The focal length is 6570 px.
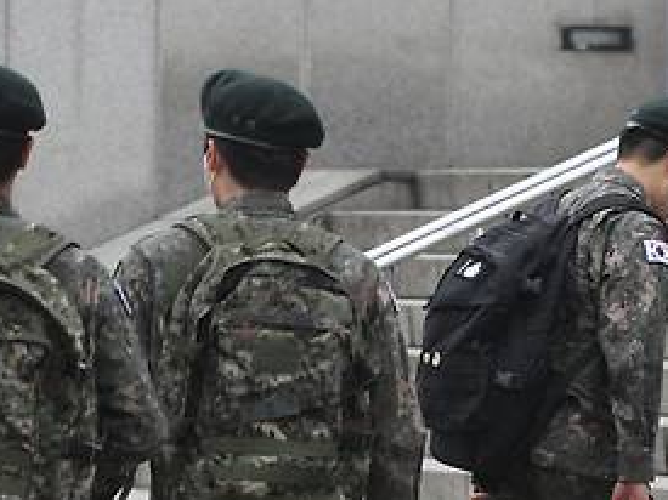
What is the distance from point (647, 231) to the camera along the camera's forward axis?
16.5m

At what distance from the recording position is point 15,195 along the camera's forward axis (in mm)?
29729

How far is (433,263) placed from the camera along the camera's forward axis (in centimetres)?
2719

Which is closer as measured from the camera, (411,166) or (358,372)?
(358,372)

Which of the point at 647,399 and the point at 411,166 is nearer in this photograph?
the point at 647,399

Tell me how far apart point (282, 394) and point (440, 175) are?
55.3 feet

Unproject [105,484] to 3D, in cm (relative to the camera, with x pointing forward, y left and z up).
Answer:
(1269, 44, -45)

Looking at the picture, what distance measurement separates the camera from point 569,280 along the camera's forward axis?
1664cm

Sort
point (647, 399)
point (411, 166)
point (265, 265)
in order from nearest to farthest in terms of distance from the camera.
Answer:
point (265, 265) < point (647, 399) < point (411, 166)

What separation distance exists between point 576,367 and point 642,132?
731mm

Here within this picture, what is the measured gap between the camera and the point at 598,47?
101 ft

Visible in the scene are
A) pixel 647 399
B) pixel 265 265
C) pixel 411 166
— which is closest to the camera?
pixel 265 265

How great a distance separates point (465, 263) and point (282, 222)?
3.33 meters

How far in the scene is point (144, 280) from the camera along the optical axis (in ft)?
44.2

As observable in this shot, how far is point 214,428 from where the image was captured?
13169 mm

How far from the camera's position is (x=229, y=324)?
1322cm

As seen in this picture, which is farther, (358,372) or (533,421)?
(533,421)

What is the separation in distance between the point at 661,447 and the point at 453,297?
5950 mm

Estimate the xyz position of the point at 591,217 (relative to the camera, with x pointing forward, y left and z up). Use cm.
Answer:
(1666, -65, 8)

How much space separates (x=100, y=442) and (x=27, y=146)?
0.57m

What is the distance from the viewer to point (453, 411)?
1664 centimetres

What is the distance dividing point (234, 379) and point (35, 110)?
3.47 ft

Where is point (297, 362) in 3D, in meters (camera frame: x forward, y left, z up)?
(13.18, 0.07, -0.23)
